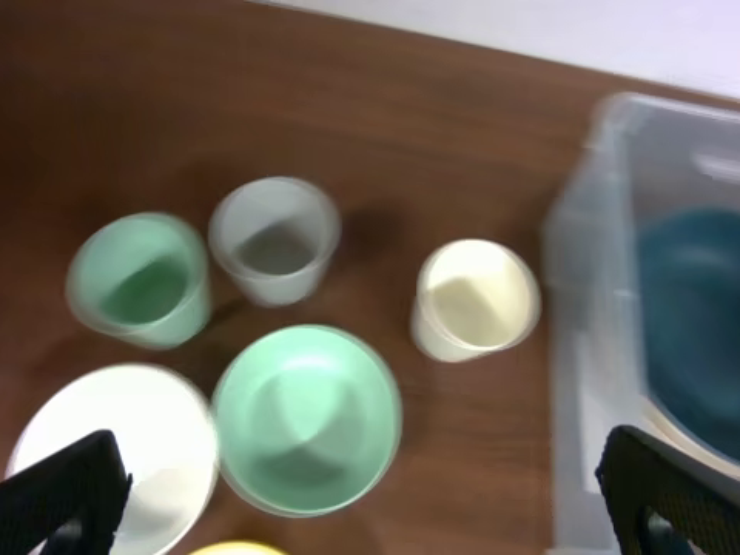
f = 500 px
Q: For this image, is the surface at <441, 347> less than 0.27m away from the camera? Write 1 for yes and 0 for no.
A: 0
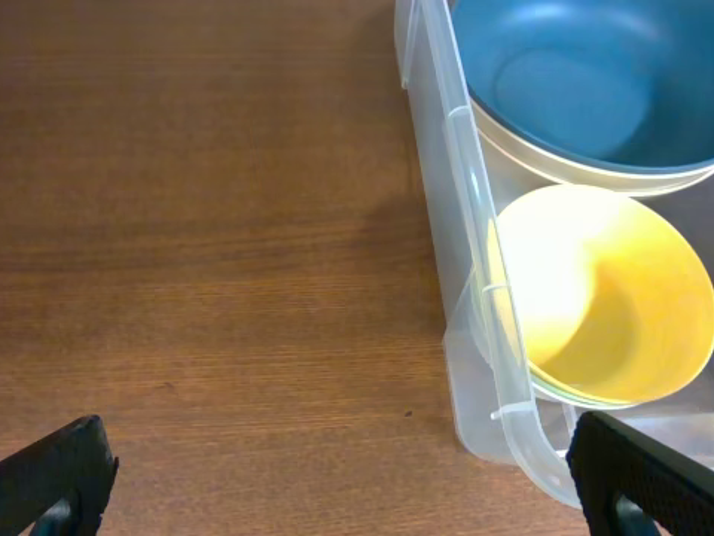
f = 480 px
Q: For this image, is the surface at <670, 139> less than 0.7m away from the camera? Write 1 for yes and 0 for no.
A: 1
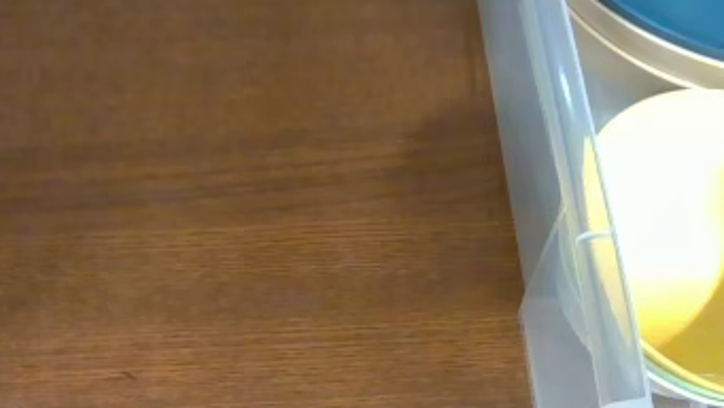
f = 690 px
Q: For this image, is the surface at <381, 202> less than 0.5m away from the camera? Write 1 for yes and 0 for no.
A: 1
